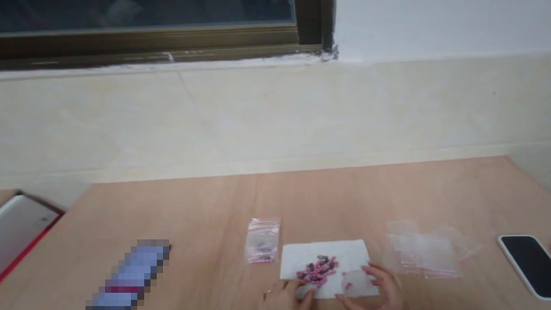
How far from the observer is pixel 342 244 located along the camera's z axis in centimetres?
49.1

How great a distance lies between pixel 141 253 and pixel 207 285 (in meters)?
0.16

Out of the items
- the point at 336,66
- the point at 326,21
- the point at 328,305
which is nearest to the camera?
the point at 328,305

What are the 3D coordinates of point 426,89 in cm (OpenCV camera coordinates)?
(33.5, -19.3, 53.9)

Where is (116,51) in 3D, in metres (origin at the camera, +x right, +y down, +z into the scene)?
(-0.278, -0.243, 0.556)

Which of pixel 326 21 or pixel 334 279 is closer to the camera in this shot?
pixel 334 279

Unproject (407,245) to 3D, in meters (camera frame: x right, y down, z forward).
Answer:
(0.268, 0.243, 0.458)

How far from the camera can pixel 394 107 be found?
1.886 feet

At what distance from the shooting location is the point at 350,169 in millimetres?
703

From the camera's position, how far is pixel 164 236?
1.987 feet

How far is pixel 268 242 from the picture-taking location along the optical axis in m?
0.53

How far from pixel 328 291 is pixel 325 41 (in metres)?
0.60

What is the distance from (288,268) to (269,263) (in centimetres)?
4.2

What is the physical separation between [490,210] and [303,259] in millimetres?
452

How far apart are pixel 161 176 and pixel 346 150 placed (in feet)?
1.80

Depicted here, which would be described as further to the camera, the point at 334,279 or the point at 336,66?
the point at 336,66

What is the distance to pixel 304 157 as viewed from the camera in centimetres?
69.0

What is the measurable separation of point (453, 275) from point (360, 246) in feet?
0.59

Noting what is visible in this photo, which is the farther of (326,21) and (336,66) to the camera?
(336,66)

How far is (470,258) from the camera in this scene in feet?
1.33

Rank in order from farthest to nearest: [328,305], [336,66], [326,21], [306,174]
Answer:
[306,174] → [336,66] → [326,21] → [328,305]

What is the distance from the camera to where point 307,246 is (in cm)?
50.2

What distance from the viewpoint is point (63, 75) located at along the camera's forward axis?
1.952 feet
